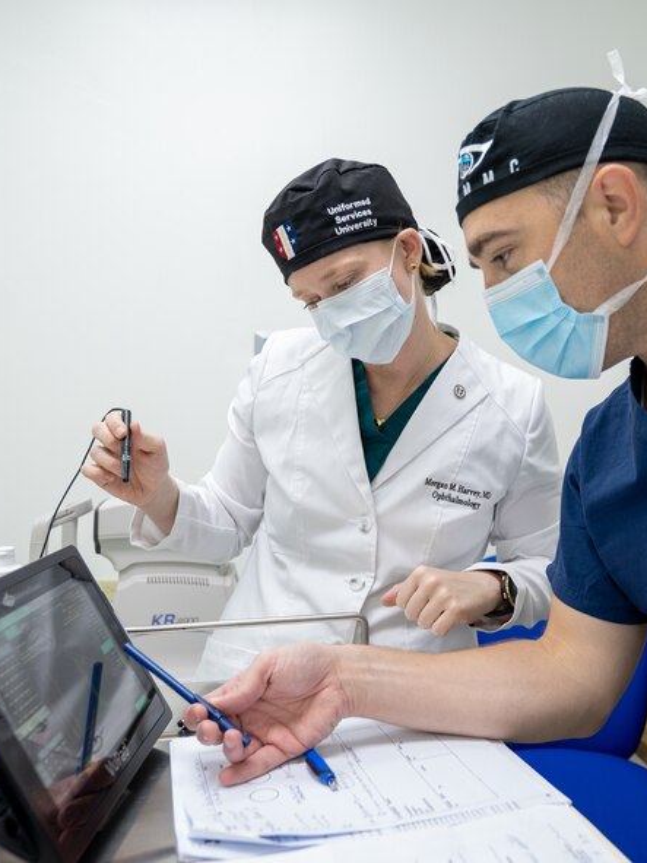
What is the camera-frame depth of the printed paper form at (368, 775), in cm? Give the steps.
Opposite edges: (176, 822), (550, 784)
Real size across the view ~ 36.4 cm
Size in pixels = sqrt((550 - 176)**2 + (822 - 784)**2) = 376 px
Focal length ~ 700 px
Distance = focal length * real size / size in pixels = 700 * 36.4 / 376 = 67.8 cm
